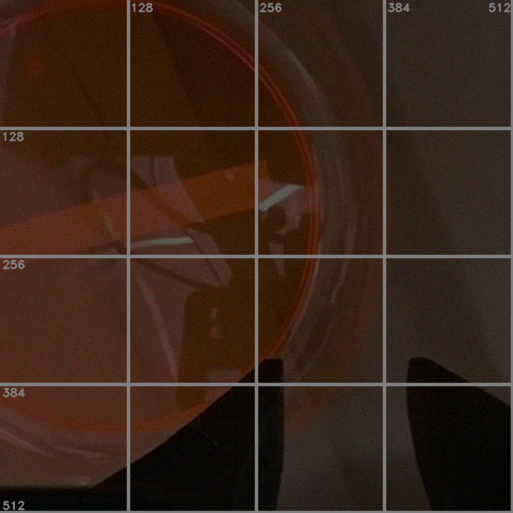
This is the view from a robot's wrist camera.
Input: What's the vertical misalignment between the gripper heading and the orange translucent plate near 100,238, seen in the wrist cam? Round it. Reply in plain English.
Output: Around 2 centimeters up, I think.
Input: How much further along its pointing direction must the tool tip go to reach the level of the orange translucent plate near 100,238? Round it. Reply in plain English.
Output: 4 centimeters more.
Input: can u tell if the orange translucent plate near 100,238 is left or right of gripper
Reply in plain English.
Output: Left, I think.
